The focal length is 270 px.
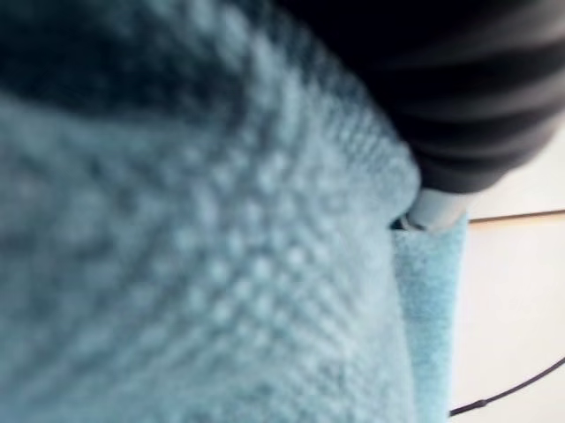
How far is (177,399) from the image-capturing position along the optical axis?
10.0 centimetres

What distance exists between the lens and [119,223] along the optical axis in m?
0.089

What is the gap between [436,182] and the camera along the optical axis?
8.4 cm

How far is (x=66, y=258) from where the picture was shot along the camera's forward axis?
0.283 feet

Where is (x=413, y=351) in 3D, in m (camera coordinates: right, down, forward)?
(0.056, 0.060, 0.122)

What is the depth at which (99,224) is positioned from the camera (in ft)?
0.287

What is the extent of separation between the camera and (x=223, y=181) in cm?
8.0

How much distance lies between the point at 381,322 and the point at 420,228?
0.047 meters

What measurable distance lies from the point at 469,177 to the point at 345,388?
7.0cm

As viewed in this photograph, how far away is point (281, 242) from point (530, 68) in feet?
0.178

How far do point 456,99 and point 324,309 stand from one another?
51mm

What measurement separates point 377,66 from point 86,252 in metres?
0.099

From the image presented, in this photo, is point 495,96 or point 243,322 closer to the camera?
point 495,96

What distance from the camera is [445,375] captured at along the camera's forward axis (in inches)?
5.03

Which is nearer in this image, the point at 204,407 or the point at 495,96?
the point at 495,96

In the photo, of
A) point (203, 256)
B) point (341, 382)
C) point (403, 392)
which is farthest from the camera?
point (403, 392)

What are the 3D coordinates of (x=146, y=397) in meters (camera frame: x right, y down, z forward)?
(-0.051, 0.063, 0.096)

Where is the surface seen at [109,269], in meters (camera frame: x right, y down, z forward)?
(-0.061, 0.017, 0.090)

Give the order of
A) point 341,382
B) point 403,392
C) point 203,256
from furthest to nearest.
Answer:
1. point 403,392
2. point 341,382
3. point 203,256

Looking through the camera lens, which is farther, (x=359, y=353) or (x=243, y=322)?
(x=243, y=322)

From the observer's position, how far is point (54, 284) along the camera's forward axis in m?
0.085

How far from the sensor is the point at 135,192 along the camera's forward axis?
0.088 meters
